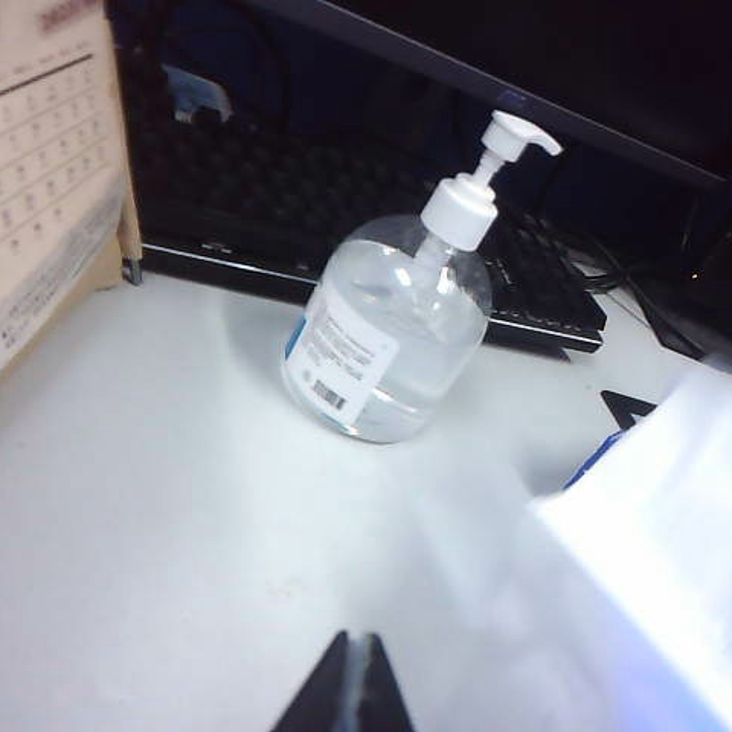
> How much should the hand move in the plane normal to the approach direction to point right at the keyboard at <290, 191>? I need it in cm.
It's 7.7 cm to the left and 3.3 cm down.
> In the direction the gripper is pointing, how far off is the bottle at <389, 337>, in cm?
The bottle at <389, 337>: 21.3 cm.
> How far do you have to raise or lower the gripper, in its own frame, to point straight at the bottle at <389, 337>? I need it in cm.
In the tool frame, the vertical correction needed to align with the bottle at <389, 337> is 5.9 cm down.
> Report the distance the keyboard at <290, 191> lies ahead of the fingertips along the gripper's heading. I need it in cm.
36.3 cm along the approach axis.
